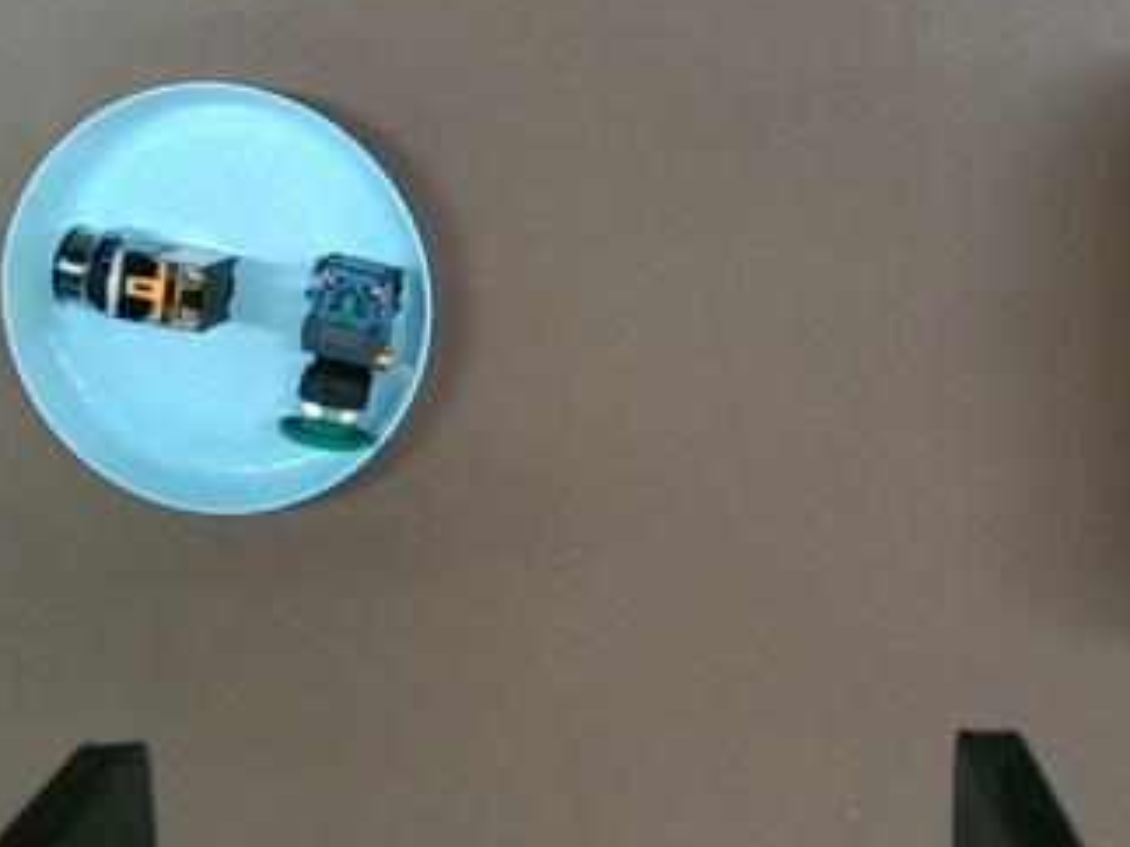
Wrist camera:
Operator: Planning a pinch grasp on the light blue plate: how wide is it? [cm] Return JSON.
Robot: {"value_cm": 19}
